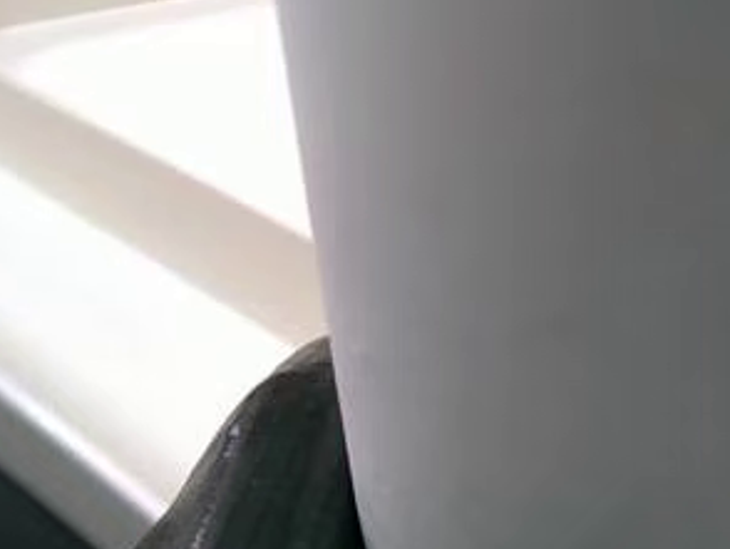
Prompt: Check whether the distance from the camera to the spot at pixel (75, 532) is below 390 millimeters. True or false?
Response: true

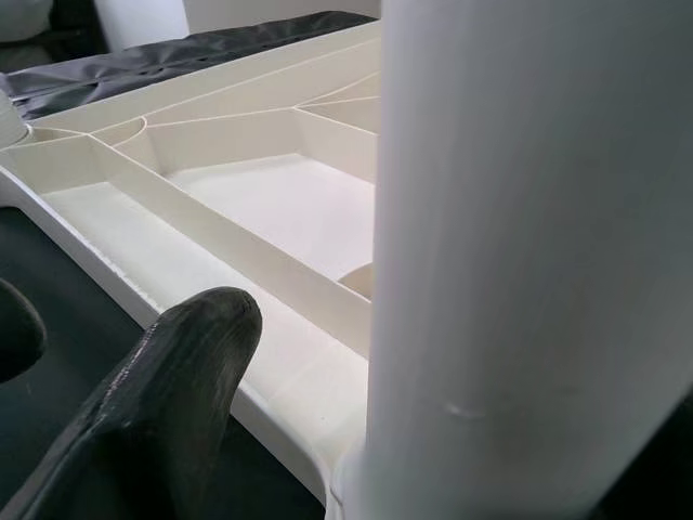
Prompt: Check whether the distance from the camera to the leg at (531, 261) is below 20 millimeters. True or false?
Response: false

